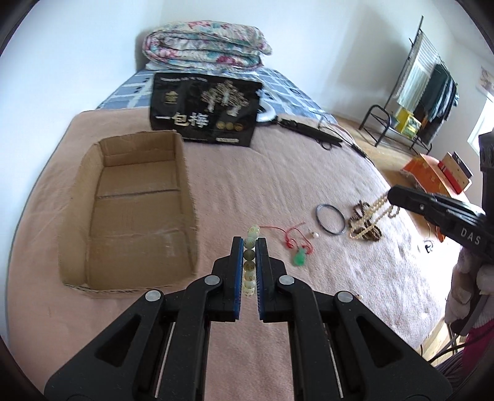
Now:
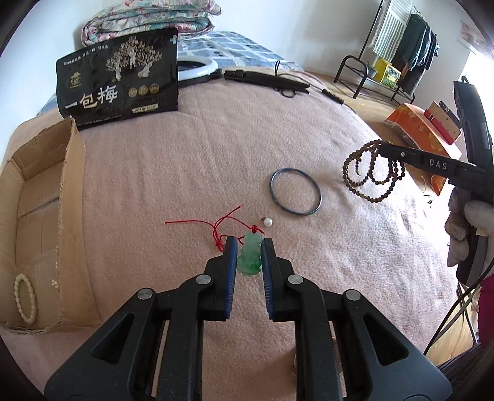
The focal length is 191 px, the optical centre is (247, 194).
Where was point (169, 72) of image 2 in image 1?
[251, 117]
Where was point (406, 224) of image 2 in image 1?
[401, 252]
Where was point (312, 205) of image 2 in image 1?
[340, 229]
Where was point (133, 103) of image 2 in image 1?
[219, 133]
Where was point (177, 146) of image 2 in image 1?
[255, 176]
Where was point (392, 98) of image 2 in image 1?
[410, 147]
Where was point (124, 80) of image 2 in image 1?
[215, 113]
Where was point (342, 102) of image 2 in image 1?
[365, 156]
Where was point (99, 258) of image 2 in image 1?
[201, 243]
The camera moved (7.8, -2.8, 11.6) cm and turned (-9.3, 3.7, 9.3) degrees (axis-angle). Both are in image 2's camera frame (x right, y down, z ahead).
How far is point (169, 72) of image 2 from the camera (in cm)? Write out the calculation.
Match in image 1: (251, 117)
Lens distortion: too large to triangulate
Estimated depth ≈ 23.8 cm
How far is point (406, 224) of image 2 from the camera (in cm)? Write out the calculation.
Match in image 1: (401, 252)
Lens distortion: too large to triangulate
Estimated depth ≈ 23.9 cm
